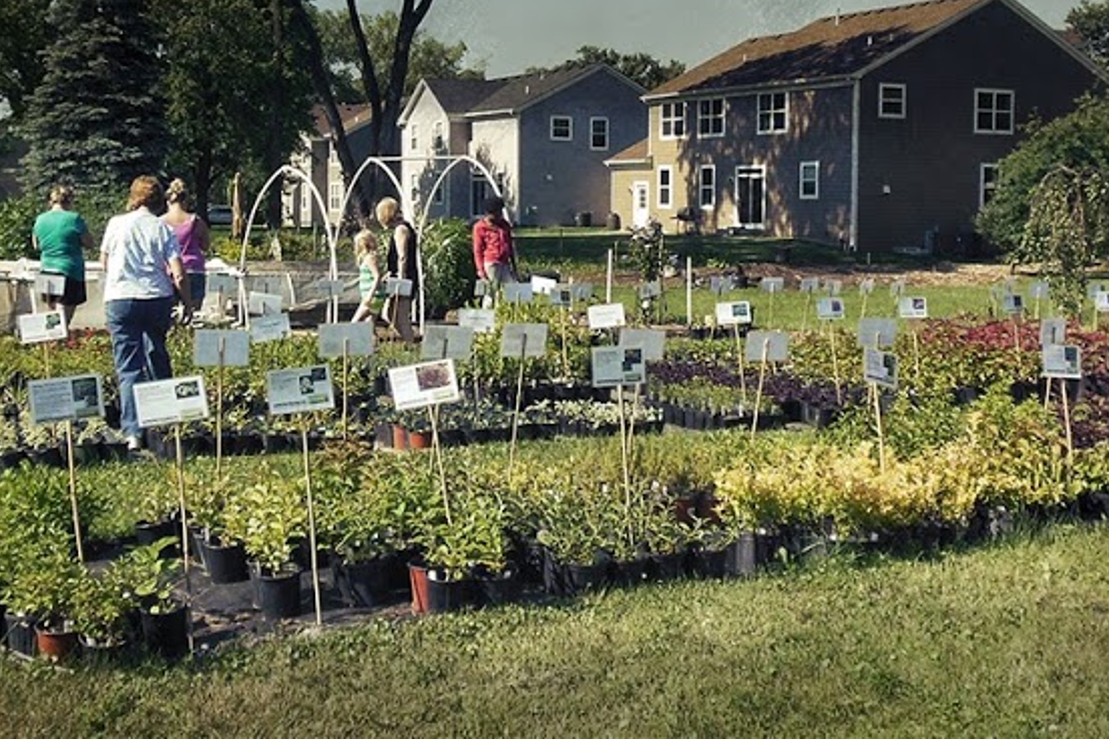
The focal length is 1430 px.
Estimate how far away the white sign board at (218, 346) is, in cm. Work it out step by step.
Opposite edges: (193, 348), (251, 348)
Actual size ≈ 28.2 cm
Size in pixels = 251 - 193 = 58 px
Distance = focal length * actual size / size in pixels = 1430 * 28.2 / 58 = 695.3 cm
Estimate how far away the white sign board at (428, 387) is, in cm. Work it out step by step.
Opposite edges: (390, 392), (458, 380)
Actual size ≈ 30.3 cm
Size in pixels = sqrt((458 - 390)^2 + (392 - 380)^2) = 69 px
Distance = focal length * actual size / size in pixels = 1430 * 30.3 / 69 = 628.0 cm
